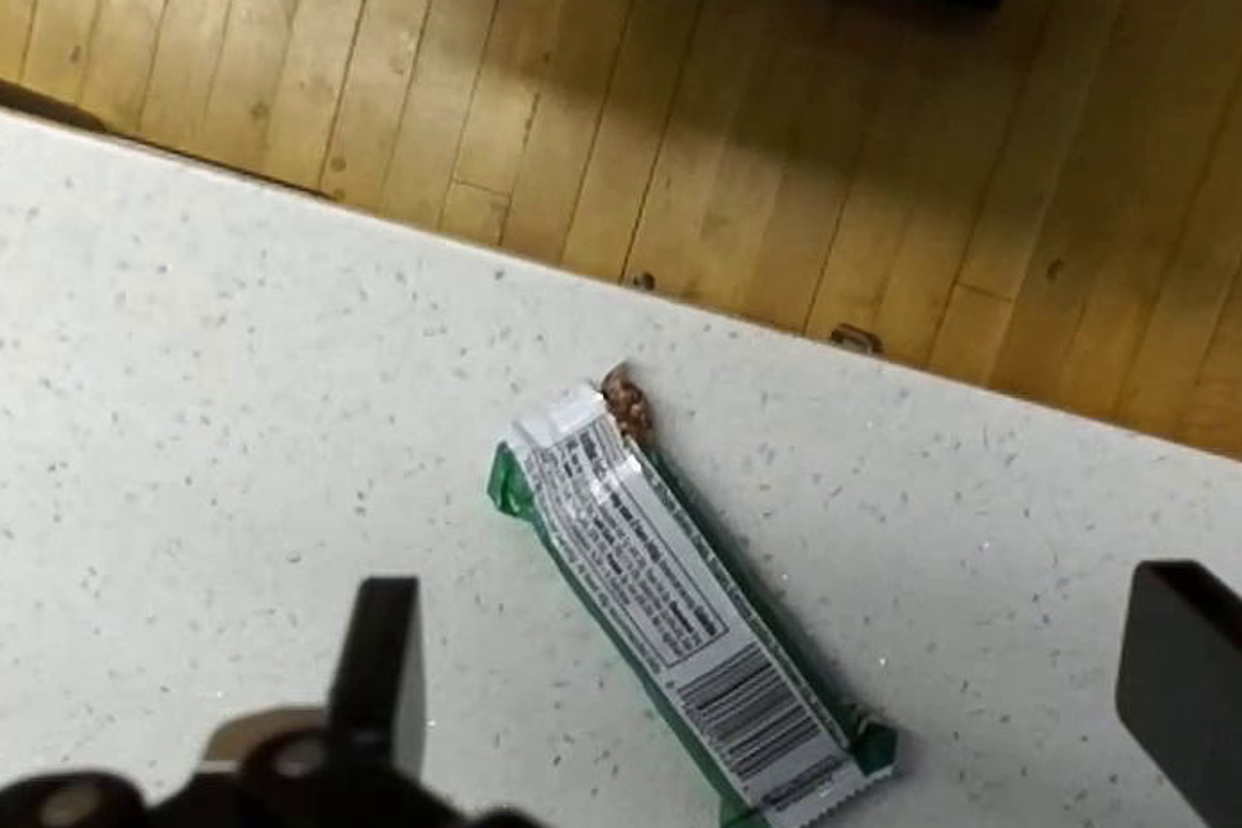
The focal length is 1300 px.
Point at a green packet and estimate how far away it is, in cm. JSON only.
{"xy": [782, 741], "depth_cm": 34.2}
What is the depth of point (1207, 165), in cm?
114.5
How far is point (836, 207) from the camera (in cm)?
117.3
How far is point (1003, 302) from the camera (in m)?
1.177
